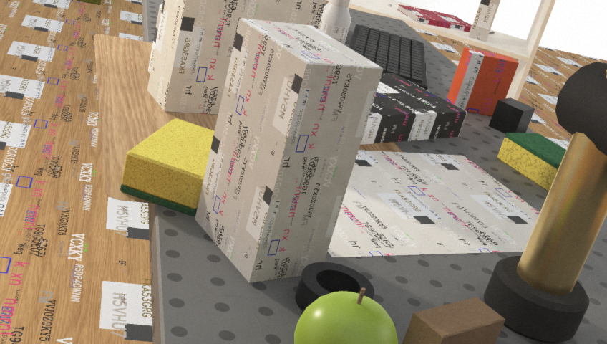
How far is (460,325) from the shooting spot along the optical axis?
0.467m

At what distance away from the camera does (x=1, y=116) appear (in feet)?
7.514

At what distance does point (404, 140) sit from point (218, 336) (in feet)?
1.590

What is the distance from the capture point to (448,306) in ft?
1.590

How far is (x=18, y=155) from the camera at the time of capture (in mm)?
2089

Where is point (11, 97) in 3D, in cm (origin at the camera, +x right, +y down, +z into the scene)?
(-93.3, -23.9, 244.0)

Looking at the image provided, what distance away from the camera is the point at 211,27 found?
0.778 meters

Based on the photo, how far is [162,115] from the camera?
790 mm

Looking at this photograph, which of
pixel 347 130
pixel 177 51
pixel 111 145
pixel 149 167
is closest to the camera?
pixel 347 130

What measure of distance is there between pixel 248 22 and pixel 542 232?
0.859 ft

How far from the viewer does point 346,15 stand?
1.117 metres

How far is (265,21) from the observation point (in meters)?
0.549

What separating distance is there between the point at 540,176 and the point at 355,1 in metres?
1.253

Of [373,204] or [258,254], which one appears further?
[373,204]

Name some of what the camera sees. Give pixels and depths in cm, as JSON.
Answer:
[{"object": "box", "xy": [284, 147], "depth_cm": 50.0}, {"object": "sponge", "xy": [532, 157], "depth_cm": 89.2}]

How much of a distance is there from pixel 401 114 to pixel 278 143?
0.403 meters

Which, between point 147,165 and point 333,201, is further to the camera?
point 147,165

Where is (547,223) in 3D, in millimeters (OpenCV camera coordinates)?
(178, 37, 557)
